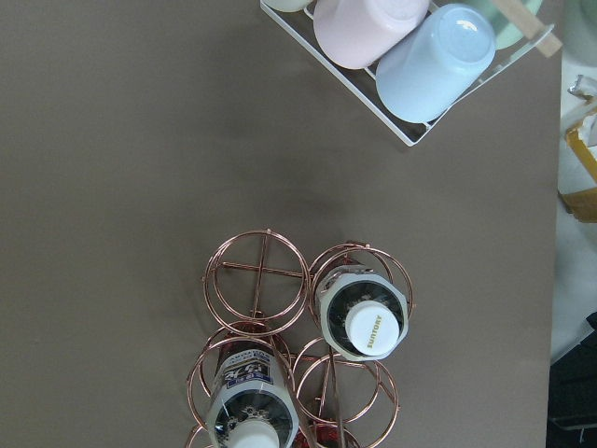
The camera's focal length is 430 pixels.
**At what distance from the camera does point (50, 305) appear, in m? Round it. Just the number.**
0.46

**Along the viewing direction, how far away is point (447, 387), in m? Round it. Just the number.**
0.49

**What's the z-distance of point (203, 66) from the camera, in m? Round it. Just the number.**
0.47

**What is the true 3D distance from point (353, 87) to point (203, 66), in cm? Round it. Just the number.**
16

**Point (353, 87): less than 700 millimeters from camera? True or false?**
true

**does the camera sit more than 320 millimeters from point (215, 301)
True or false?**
true

